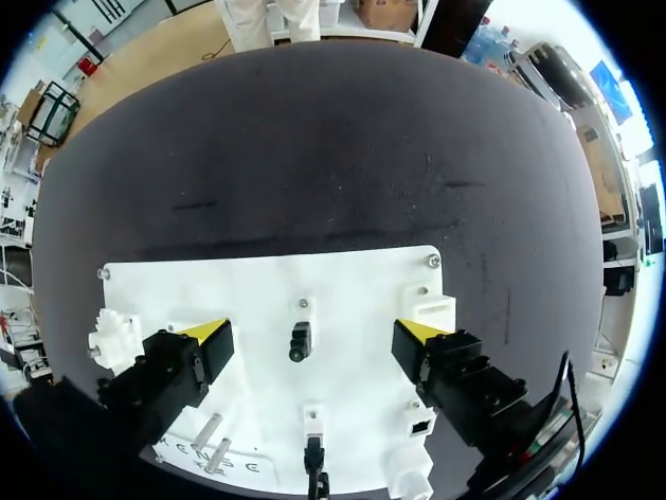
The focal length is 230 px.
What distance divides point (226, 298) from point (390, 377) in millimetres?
125

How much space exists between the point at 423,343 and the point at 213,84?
262 millimetres

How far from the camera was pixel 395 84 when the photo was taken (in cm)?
15.9

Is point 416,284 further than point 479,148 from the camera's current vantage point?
No

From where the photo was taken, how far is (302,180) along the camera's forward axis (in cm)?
14.9

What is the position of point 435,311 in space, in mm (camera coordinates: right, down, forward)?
(60, 36, 118)

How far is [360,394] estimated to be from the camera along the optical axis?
134 millimetres

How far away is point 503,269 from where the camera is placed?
6.02 inches

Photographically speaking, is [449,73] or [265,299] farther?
[449,73]

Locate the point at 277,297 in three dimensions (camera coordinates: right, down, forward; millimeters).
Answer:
(-34, 30, 136)

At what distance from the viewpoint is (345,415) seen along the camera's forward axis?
13.2cm

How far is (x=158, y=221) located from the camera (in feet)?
0.47

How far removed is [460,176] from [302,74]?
0.16m

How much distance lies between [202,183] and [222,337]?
119mm

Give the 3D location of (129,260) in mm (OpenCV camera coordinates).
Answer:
(-180, 11, 138)

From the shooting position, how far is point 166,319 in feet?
0.42

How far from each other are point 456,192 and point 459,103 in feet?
0.34

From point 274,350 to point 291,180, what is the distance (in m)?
0.12

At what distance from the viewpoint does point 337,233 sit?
148mm

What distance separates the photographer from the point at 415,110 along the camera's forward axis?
6.21 inches

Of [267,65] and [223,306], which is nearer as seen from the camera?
[223,306]
